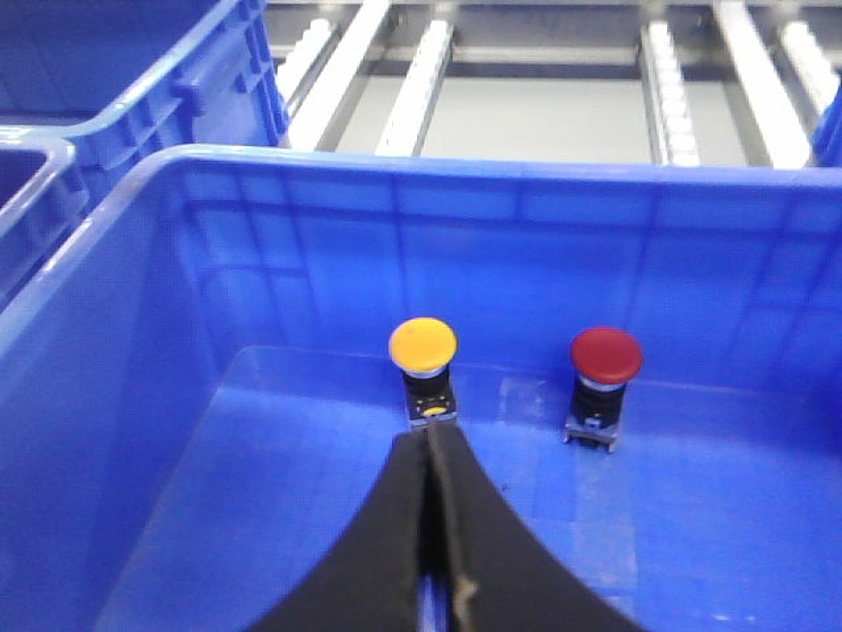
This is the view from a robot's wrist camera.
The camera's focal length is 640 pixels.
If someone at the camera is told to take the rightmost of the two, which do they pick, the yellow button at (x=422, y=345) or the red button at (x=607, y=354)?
The red button
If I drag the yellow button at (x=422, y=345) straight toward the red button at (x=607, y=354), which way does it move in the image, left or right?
Right
